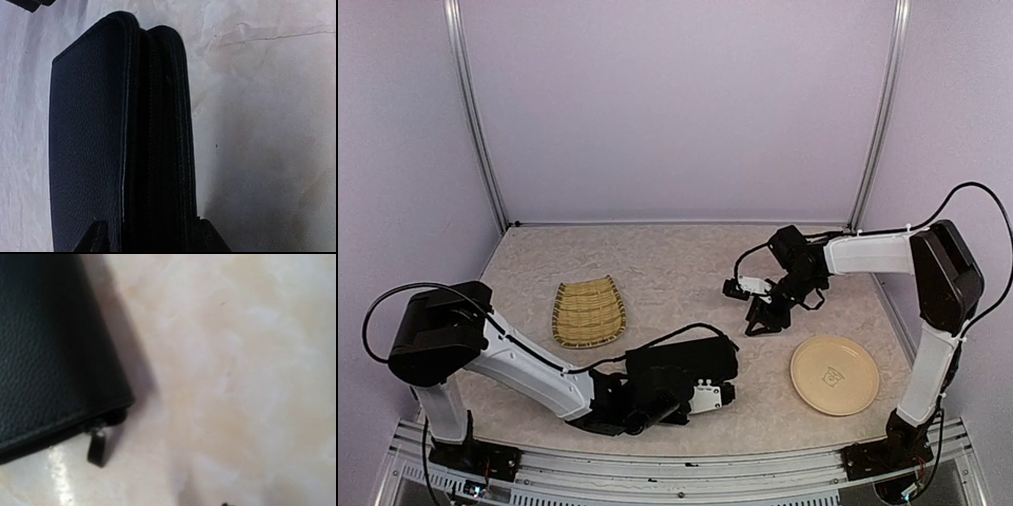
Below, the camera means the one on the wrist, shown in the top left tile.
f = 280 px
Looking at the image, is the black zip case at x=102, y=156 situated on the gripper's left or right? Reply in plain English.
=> Looks like left.
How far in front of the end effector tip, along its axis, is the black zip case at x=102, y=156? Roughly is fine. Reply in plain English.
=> The black zip case at x=102, y=156 is 3 cm ahead.
